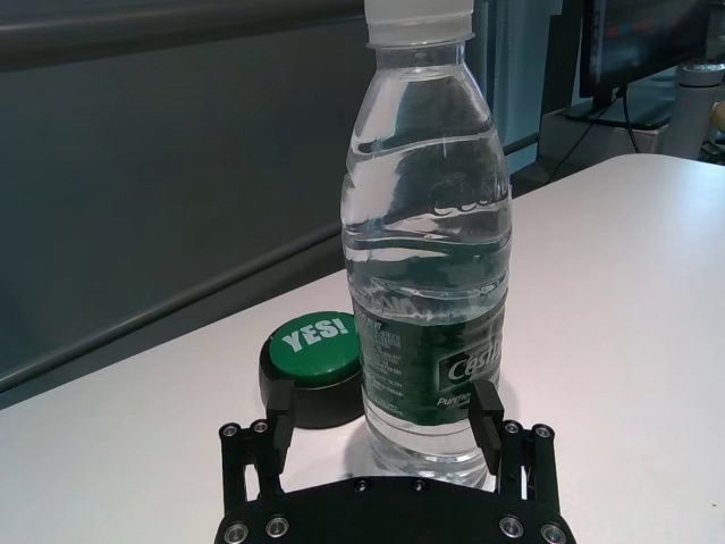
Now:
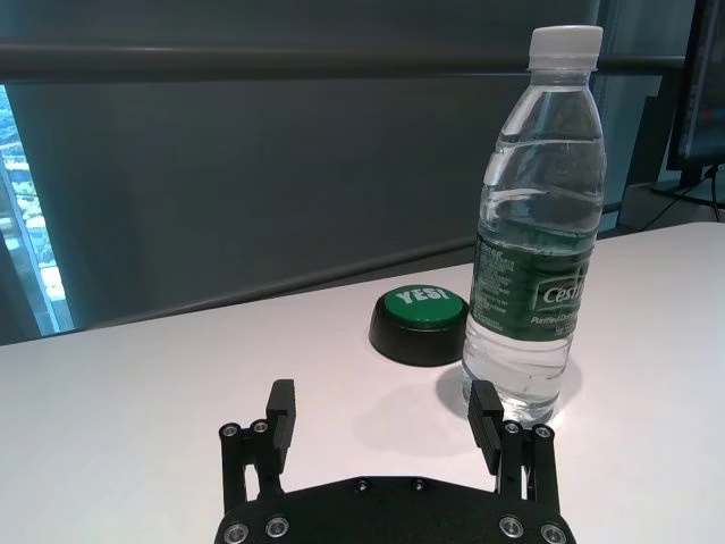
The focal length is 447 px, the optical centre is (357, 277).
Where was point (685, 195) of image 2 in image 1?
[600, 119]
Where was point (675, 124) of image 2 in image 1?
[583, 47]
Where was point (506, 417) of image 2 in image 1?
hidden
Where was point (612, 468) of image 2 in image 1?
hidden
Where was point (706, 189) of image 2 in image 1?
[618, 109]
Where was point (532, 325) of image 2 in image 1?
[440, 407]
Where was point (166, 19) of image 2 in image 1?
out of view
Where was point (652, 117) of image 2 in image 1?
[559, 38]
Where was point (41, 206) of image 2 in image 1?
out of view
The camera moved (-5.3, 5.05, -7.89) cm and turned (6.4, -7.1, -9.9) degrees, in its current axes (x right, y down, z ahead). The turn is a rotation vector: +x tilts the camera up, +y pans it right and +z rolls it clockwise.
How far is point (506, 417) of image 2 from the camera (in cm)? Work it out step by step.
Same point in image 1: hidden, so can't triangulate
Depth by eye ~ 26.8 cm
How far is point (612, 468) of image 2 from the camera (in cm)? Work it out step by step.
Same point in image 1: hidden, so can't triangulate
Depth by eye ~ 25.6 cm
